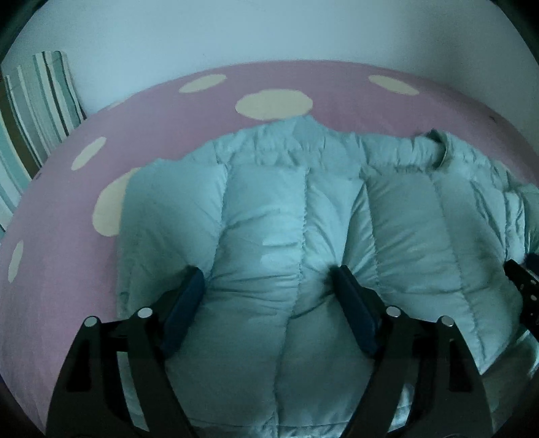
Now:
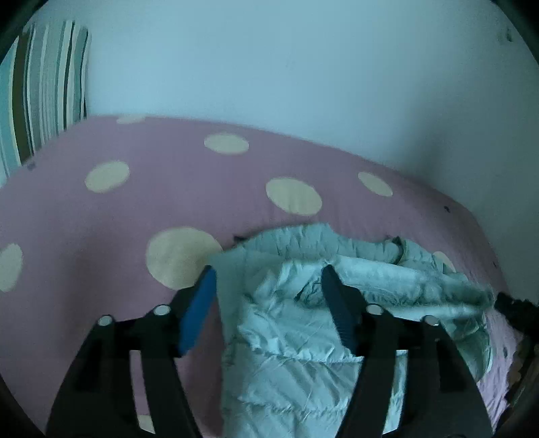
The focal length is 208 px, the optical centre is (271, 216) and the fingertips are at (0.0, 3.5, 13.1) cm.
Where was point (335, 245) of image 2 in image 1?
[319, 138]
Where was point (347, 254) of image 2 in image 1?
[345, 152]
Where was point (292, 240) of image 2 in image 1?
[246, 143]
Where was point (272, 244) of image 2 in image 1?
[209, 152]
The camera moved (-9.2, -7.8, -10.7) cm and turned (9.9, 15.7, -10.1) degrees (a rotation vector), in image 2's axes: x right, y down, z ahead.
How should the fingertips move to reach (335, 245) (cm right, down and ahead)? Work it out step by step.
In image 1: (319, 138)
Lens distortion: small
Without the rotation = (319, 138) rotated by (-9.9, -15.7, 10.1) degrees = (269, 183)
Disparity in x = 269 - 335 = -66 px
Pixels from centre = 269 - 271 = -2 px
Depth = (focal length × move right - pixels from centre × move ahead) / disparity = (208 × (-9.2) - (-2) × (-10.7)) / (-66) = (-1913.6 - 21.4) / (-66) = -1935 / (-66) = 29.3 cm
Right of the camera ≈ 9.3 cm
Down from the camera ≈ 4.2 cm
From the fingertips = (right, down, depth) - fingertips = (9.3, 4.2, 29.3) - (0.0, 3.5, 13.1) = (9.3, 0.7, 16.2) cm
Between the fingers? no
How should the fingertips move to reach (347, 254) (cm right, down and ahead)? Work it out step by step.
In image 1: (345, 152)
Lens distortion: small
Without the rotation = (345, 152) rotated by (-9.9, -15.7, 10.1) degrees = (290, 200)
Disparity in x = 290 - 347 = -57 px
Pixels from centre = 290 - 271 = 19 px
Depth = (focal length × move right - pixels from centre × move ahead) / disparity = (208 × (-9.2) - 19 × (-10.7)) / (-57) = (-1913.6 - (-203.3)) / (-57) = -1710.3 / (-57) = 30.0 cm
Right of the camera ≈ 11.6 cm
Down from the camera ≈ 5.8 cm
From the fingertips = (right, down, depth) - fingertips = (11.6, 5.8, 30.0) - (0.0, 3.5, 13.1) = (11.6, 2.3, 16.9) cm
Between the fingers? no
